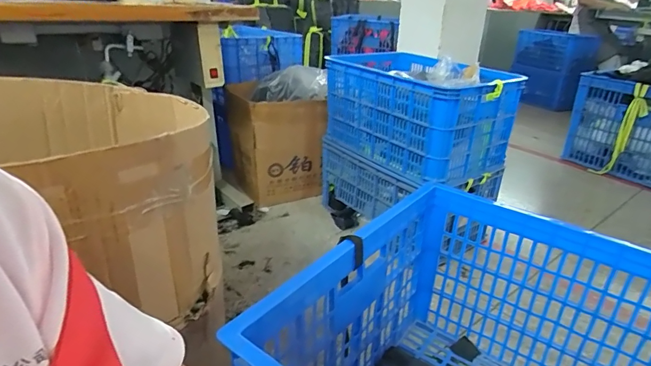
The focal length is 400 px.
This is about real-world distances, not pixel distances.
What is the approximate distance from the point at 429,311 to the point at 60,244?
0.97m

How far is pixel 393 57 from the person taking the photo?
5.365 ft

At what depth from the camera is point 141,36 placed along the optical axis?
4.099 feet

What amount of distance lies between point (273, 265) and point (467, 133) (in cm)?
73.1

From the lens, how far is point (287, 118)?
4.967 feet

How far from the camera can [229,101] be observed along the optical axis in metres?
1.67

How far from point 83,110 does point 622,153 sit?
220.1cm

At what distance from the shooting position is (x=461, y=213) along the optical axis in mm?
886

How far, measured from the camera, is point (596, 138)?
6.448 feet

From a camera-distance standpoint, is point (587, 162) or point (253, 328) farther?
point (587, 162)

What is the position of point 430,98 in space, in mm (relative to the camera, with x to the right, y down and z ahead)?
(289, -231, 1079)

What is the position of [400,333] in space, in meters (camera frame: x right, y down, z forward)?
(0.193, 0.383, 0.996)

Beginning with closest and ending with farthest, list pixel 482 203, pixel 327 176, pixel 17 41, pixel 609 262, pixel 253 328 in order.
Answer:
pixel 253 328, pixel 609 262, pixel 482 203, pixel 17 41, pixel 327 176

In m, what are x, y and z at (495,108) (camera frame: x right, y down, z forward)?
(0.516, -0.226, 1.175)

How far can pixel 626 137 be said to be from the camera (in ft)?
6.03

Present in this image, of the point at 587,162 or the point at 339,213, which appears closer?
the point at 339,213

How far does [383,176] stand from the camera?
4.303 ft

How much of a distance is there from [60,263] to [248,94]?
1571 millimetres

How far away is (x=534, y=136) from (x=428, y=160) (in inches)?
64.10

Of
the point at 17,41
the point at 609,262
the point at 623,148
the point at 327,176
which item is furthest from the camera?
the point at 623,148

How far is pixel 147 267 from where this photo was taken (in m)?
0.52

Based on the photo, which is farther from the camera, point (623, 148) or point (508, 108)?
point (623, 148)

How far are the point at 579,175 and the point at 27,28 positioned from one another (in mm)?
2291
